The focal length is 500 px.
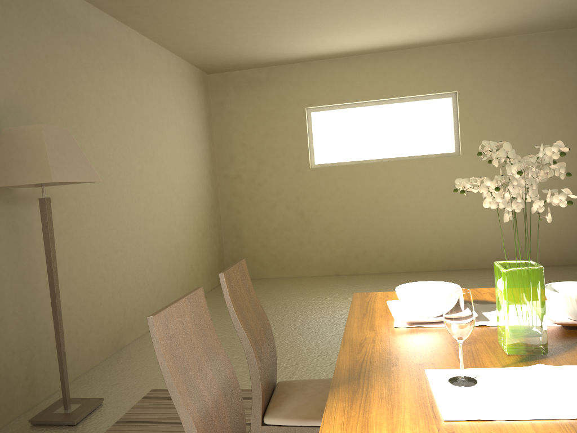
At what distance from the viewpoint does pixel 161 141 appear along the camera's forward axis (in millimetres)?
5495

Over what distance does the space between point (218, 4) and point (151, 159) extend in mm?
1701

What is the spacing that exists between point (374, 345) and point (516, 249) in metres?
5.70

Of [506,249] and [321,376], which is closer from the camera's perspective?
[321,376]

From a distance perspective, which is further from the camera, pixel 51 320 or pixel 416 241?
pixel 416 241

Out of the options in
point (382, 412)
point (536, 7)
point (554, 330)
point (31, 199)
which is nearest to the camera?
point (382, 412)

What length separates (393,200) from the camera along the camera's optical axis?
6.82 m

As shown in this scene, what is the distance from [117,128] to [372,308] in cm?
338

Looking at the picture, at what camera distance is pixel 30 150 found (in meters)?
2.85

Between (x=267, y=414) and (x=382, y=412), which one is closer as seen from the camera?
(x=382, y=412)

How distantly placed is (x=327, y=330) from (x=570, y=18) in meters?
4.63

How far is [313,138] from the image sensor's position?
7.06 meters

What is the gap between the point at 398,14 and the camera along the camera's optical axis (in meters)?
5.21

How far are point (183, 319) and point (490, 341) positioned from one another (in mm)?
932

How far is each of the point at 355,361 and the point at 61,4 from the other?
12.2ft

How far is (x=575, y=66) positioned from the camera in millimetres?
6291

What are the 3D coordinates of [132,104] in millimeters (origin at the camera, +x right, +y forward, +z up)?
(-1526, 4893, 1101)

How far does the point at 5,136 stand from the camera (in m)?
2.91

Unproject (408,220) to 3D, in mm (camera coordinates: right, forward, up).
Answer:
(1631, 6807, -50)

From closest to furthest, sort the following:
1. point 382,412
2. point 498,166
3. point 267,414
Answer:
point 382,412
point 267,414
point 498,166

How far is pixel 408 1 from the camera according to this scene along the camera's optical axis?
4828 mm

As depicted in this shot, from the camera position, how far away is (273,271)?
7.21m

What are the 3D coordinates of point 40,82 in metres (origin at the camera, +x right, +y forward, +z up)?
(-1.77, 3.57, 0.95)
